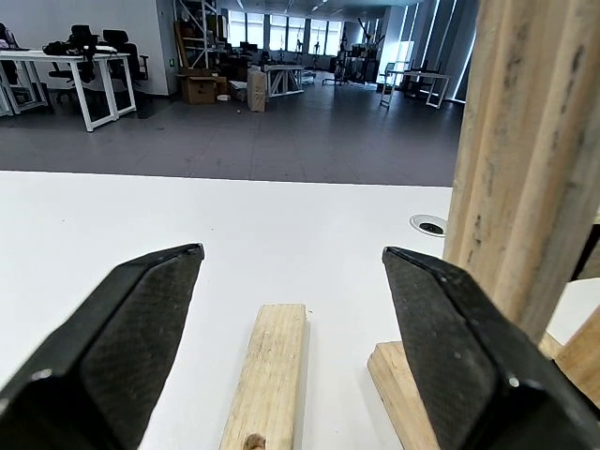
From where this photo was taken, how far away is the spot at (286, 236)?
A) 34.2 cm
B) 78.3 cm
C) 118.4 cm
D) 51.7 cm
Answer: A) 34.2 cm
closer to camera: the spot at (273, 209) or the spot at (252, 271)?
A) the spot at (273, 209)
B) the spot at (252, 271)
Answer: B) the spot at (252, 271)
Nearer to camera: the spot at (118, 273), or the spot at (116, 216)?
A) the spot at (118, 273)
B) the spot at (116, 216)
Answer: A) the spot at (118, 273)
Depth check: which is nearer the camera, the spot at (230, 381) or the spot at (67, 218)?
A) the spot at (230, 381)
B) the spot at (67, 218)
Answer: A) the spot at (230, 381)
What's the 3D distance the spot at (286, 236) to the spot at (252, 271)?
A) 7.4 cm
B) 11.9 cm
Answer: A) 7.4 cm
